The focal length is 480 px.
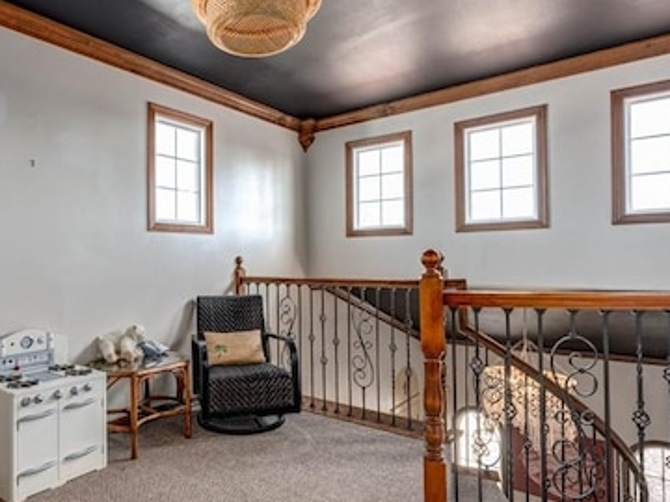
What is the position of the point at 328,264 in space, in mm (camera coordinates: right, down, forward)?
(-135, 165, 5559)

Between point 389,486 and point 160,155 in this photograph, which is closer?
point 389,486

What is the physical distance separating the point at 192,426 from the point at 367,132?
3514 millimetres

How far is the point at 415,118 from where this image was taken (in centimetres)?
509

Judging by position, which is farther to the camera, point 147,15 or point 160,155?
point 160,155

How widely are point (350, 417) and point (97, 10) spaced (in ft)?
11.2

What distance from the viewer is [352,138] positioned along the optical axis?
17.8ft

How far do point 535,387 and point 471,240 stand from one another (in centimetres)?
137

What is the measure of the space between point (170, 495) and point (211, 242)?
235 centimetres

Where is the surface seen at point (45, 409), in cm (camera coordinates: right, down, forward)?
(-158, 88, 233)

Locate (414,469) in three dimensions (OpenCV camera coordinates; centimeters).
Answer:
(43, 130, 296)

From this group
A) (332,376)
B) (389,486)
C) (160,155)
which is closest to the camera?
(389,486)

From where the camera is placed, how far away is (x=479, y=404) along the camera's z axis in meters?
2.17

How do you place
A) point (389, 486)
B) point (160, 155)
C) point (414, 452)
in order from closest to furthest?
point (389, 486), point (414, 452), point (160, 155)

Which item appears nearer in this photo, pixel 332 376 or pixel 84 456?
pixel 84 456

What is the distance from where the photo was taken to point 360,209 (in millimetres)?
5445

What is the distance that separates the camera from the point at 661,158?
427 centimetres

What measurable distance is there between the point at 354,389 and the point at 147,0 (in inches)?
171

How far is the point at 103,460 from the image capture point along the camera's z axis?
2635 millimetres

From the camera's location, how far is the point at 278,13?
204cm

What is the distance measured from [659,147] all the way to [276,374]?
11.2ft

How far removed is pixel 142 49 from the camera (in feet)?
11.3

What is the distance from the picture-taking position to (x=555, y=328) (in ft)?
16.0
